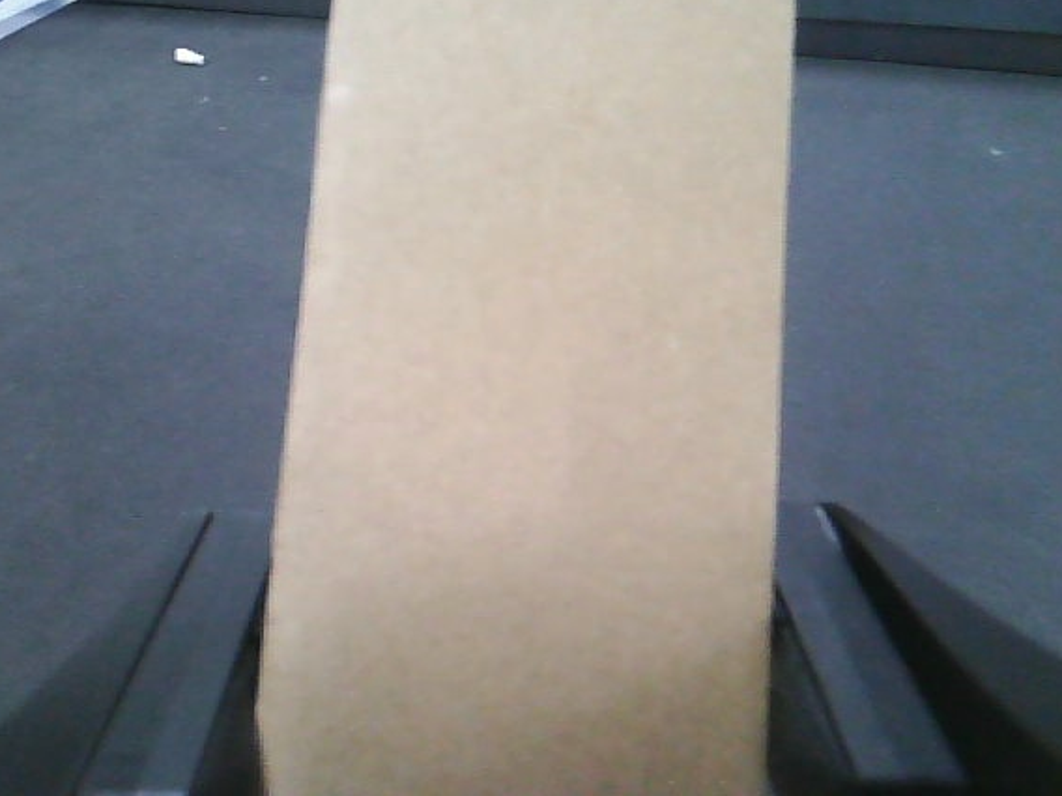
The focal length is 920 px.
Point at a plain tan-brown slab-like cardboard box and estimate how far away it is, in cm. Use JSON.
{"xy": [539, 367], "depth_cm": 8.9}
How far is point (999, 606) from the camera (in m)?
0.44
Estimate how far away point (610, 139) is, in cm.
9.2
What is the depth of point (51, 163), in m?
0.84
